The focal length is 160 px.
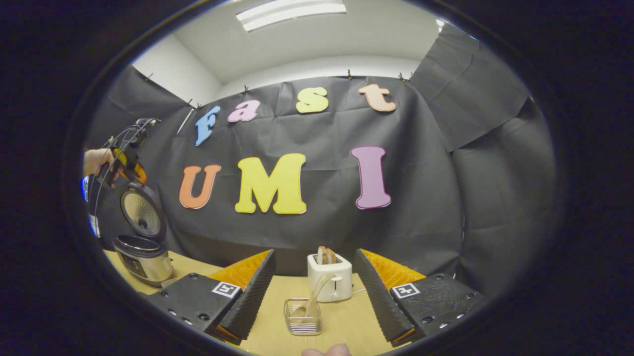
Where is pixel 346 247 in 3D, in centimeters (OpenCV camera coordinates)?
(13.2, 25.4, 61.9)

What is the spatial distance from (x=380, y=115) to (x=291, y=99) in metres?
0.558

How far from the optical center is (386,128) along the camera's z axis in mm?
703

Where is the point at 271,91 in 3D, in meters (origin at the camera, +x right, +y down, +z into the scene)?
(-0.310, -0.838, 0.940)

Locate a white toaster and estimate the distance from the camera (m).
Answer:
(321,269), 0.399 m

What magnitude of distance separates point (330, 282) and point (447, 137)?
35.84 inches

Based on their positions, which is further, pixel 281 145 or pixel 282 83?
pixel 282 83

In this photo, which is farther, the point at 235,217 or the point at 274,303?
the point at 235,217

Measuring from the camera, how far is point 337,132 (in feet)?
2.474

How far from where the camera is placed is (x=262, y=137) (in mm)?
805

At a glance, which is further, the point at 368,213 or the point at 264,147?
the point at 264,147

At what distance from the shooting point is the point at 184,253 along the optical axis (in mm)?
662

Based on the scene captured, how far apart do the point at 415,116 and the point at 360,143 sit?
1.382ft

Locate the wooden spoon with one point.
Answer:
(312, 299)

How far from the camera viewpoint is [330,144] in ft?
2.400

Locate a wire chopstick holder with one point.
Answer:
(302, 322)

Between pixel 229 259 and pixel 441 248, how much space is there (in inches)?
38.68

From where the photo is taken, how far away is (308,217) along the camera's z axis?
645 mm

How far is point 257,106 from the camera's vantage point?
2.965 feet

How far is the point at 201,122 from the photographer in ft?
3.184
